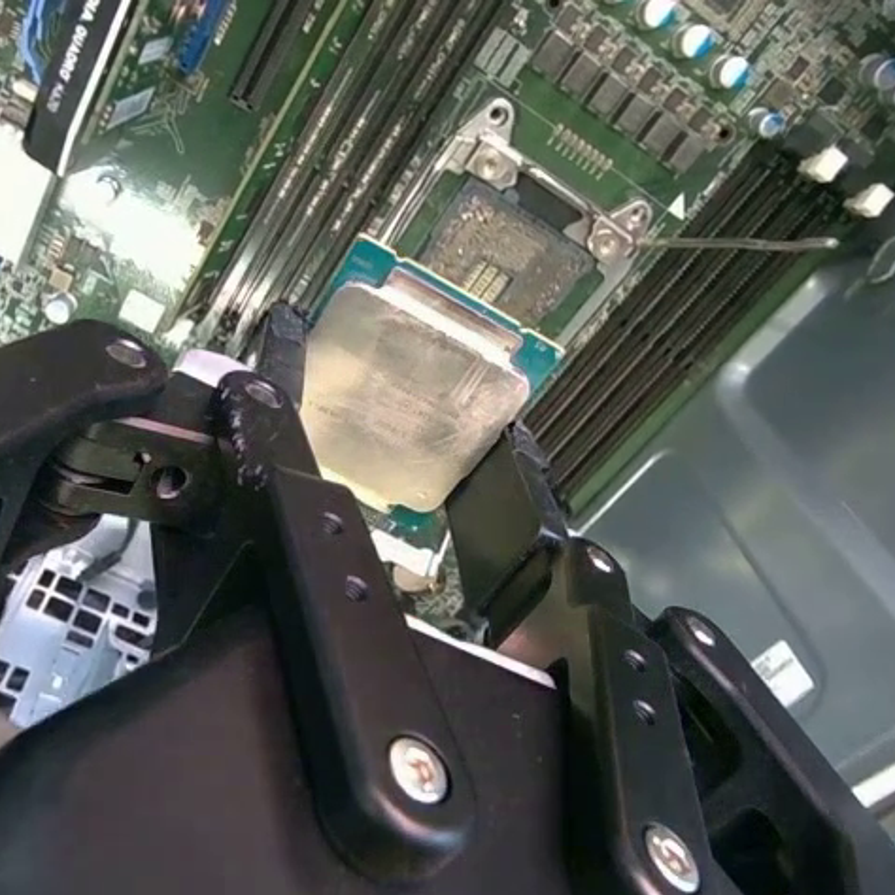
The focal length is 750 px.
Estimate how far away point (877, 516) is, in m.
0.192
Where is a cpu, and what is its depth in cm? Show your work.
Pixel: (420, 388)
Endpoints: (308, 335), (493, 441)
Span in pixels = sqrt((493 - 308)^2 + (441 - 335)^2) = 213 px
True span: about 4.2 cm
Depth = focal length * true span / span in pixels = 750 * 4.2 / 213 = 14.8 cm
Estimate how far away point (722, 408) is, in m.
0.260
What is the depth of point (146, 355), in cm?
10.5
